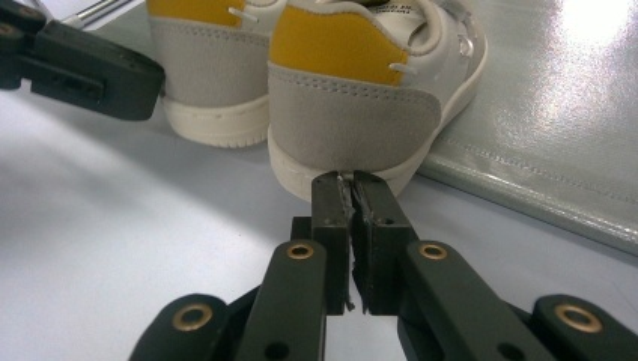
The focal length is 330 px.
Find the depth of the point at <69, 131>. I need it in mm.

200 mm

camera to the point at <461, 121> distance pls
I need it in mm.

169 mm

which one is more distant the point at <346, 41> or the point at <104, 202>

The point at <104, 202>

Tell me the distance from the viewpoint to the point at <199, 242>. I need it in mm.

144 mm

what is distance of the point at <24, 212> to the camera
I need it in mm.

165 mm

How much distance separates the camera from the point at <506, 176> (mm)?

145 mm

